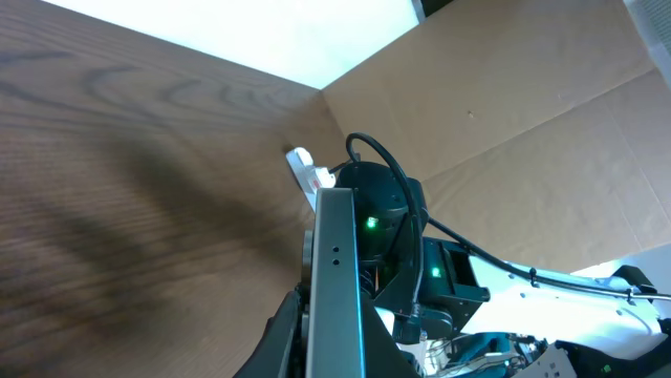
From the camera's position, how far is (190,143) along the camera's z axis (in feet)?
1.540

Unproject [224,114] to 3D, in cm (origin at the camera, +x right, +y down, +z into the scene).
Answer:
(-19.2, -12.6, 57.6)

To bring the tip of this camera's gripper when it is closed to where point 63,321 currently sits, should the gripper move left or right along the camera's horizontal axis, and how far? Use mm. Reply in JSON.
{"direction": "left", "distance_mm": 210}

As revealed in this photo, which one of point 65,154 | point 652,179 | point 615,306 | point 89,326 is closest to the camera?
point 89,326

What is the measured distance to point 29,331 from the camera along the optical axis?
0.788ft

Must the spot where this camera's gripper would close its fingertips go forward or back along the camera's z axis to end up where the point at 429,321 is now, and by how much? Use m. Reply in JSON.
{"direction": "forward", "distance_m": 0.161}

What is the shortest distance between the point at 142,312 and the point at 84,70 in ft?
0.890

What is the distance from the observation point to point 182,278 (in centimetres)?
36.5

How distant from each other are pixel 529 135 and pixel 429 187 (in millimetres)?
302

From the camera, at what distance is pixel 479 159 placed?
0.971 metres

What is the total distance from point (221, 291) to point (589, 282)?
15.09 inches

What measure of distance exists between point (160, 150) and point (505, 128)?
85.8cm

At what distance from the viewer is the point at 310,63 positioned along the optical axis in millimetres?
892

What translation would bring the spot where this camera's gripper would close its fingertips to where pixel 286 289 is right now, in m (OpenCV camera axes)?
(-0.076, 0.116, 0.414)

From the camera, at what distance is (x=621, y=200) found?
858 mm

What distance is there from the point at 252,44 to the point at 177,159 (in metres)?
0.337

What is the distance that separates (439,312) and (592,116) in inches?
33.96

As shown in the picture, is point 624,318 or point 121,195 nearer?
point 624,318

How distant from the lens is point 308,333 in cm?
7.0

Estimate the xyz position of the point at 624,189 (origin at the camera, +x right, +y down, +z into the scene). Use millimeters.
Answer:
(724, 1, 852)

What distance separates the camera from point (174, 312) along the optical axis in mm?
340

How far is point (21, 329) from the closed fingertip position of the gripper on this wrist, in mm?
270

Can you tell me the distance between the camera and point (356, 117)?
1.086 metres

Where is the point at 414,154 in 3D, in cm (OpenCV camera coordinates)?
(23.3, -10.4, 104.1)

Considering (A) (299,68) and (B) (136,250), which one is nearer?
(B) (136,250)

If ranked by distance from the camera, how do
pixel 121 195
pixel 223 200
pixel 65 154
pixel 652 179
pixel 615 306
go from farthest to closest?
1. pixel 652 179
2. pixel 223 200
3. pixel 121 195
4. pixel 65 154
5. pixel 615 306
